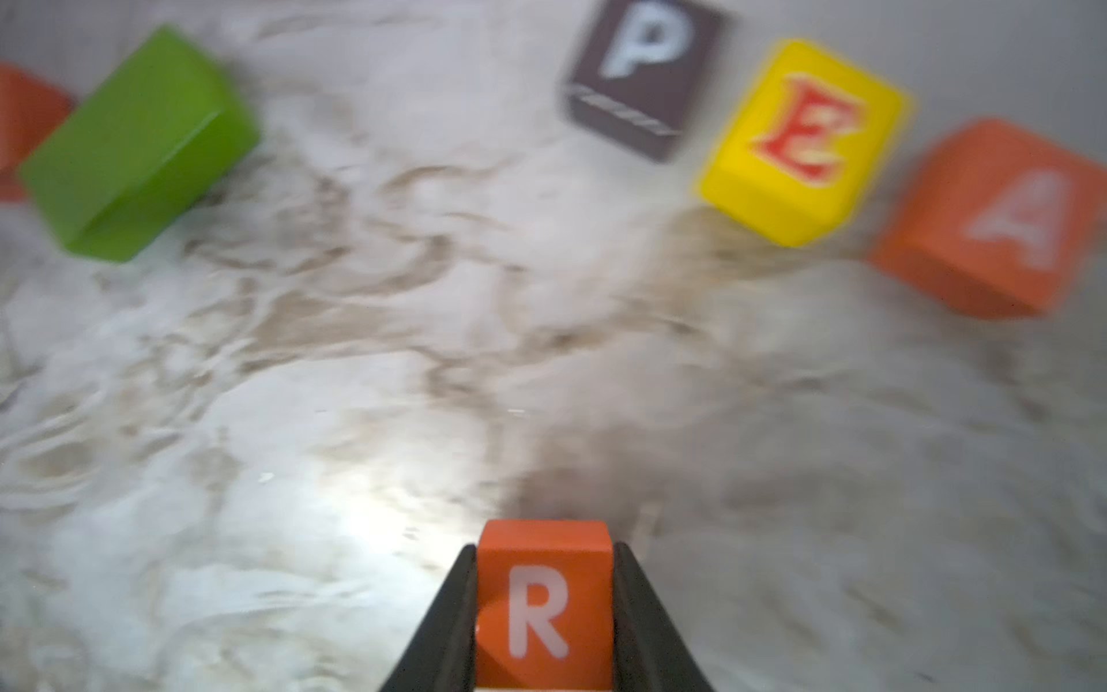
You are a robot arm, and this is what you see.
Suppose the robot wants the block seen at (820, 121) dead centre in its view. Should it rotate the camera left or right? right
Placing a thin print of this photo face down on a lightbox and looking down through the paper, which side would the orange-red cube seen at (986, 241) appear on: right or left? left
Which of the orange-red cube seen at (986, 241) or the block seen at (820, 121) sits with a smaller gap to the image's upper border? the block
